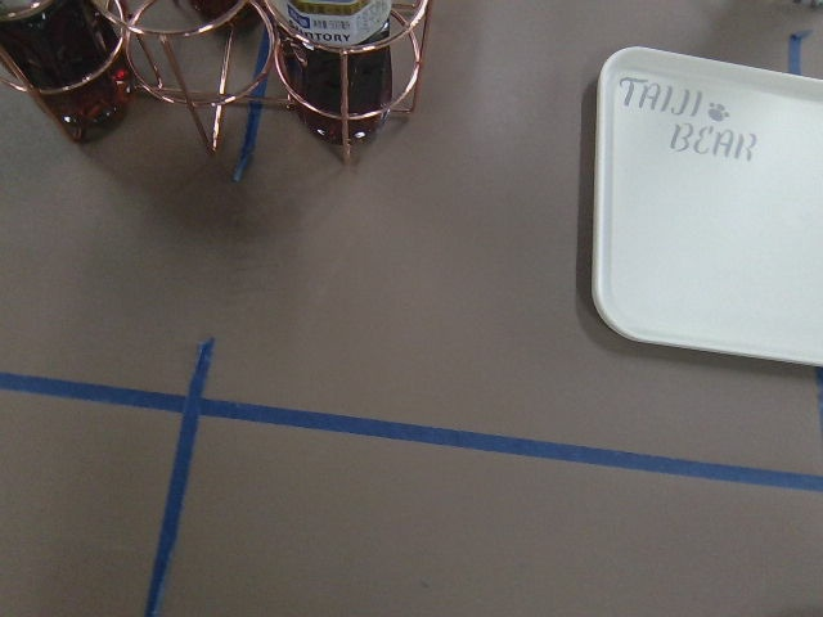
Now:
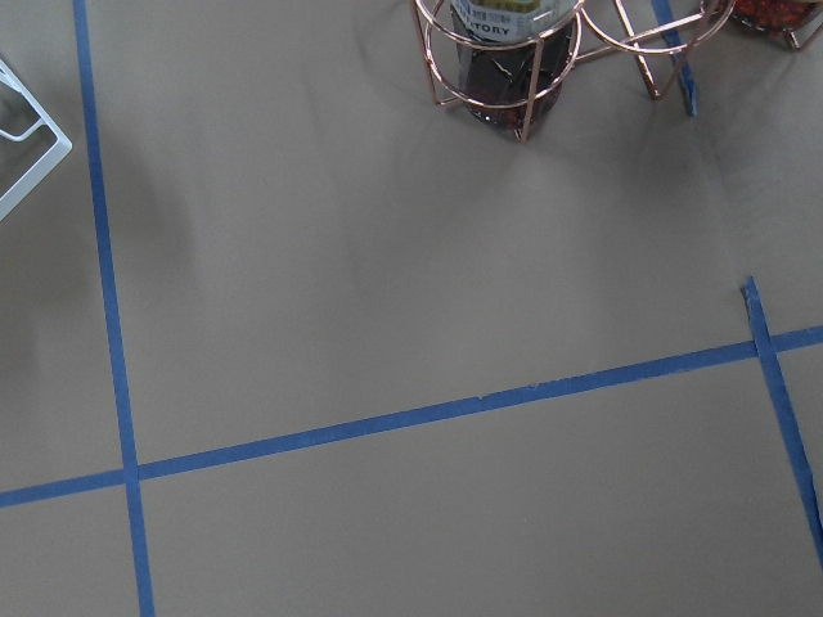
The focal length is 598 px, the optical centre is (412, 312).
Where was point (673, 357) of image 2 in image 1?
[106, 387]
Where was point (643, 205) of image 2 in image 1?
[154, 240]
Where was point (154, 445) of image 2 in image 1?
out of view
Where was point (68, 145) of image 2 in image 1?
out of view
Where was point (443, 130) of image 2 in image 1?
[13, 104]
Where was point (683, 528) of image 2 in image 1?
[30, 553]
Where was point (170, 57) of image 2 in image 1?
out of view
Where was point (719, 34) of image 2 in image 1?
[294, 124]
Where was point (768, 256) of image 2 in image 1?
[236, 326]
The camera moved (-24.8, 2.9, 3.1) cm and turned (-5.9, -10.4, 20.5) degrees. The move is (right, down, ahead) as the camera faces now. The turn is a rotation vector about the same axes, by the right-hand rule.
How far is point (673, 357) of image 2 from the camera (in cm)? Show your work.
Match in image 1: (106, 387)
Lens distortion: small
Corrected for the turn = (106, 387) rotated by (5.9, 10.4, -20.5) degrees = (264, 399)
Disparity in x = 264 - 673 = -409 px
Pixels from centre = 264 - 412 = -148 px
Depth = (focal length · move right - pixels from centre · move ahead) / disparity = (598 · (-24.8) - (-148) · 3.1) / (-409) = (-14830.4 - (-458.8)) / (-409) = -14371.6 / (-409) = 35.1 cm
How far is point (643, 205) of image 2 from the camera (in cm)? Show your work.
Match in image 1: (154, 240)
Lens distortion: small
Corrected for the turn = (154, 240) rotated by (5.9, 10.4, -20.5) degrees = (252, 256)
Disparity in x = 252 - 643 = -391 px
Pixels from centre = 252 - 412 = -160 px
Depth = (focal length · move right - pixels from centre · move ahead) / disparity = (598 · (-24.8) - (-160) · 3.1) / (-391) = (-14830.4 - (-496)) / (-391) = -14334.4 / (-391) = 36.7 cm
